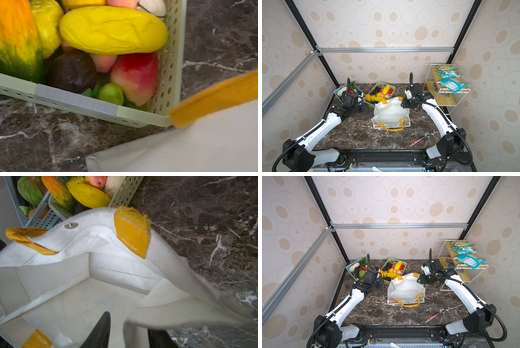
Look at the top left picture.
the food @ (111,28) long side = 4.7 in
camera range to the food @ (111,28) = 9.5 in
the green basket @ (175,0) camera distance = 11.9 in
